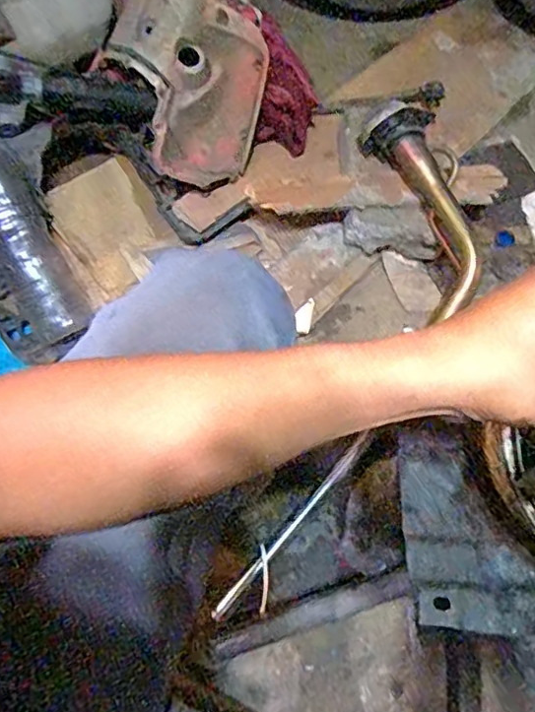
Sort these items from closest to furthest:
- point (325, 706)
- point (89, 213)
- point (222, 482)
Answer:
point (222, 482)
point (325, 706)
point (89, 213)

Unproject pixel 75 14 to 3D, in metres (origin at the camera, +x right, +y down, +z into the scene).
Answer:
(-0.312, -0.558, 0.894)

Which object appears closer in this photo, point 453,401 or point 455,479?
point 453,401

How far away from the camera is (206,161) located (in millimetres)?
944

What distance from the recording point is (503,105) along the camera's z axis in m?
1.124

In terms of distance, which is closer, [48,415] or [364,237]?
[48,415]

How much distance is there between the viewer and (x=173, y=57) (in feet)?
2.865

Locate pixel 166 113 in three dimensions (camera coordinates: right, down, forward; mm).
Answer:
(-163, -392, 893)

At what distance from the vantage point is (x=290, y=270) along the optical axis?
0.934 m

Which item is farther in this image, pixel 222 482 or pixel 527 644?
pixel 527 644

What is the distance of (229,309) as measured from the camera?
1.121ft

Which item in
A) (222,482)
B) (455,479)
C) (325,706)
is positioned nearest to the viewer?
(222,482)

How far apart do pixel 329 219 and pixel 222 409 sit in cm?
72.4

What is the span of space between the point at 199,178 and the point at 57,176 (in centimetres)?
22.7

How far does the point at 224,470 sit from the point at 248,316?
3.92 inches

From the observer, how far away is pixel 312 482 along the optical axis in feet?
2.650

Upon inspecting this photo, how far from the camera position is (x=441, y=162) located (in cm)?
90.7

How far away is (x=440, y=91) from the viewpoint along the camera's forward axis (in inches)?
41.11

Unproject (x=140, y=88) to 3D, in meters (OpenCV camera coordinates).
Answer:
(-0.208, -0.441, 0.907)

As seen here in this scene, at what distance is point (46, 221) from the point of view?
82.3 cm

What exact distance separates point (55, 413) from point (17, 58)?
75.6 centimetres

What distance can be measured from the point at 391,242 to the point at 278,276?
0.193m

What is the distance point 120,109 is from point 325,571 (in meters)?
0.770
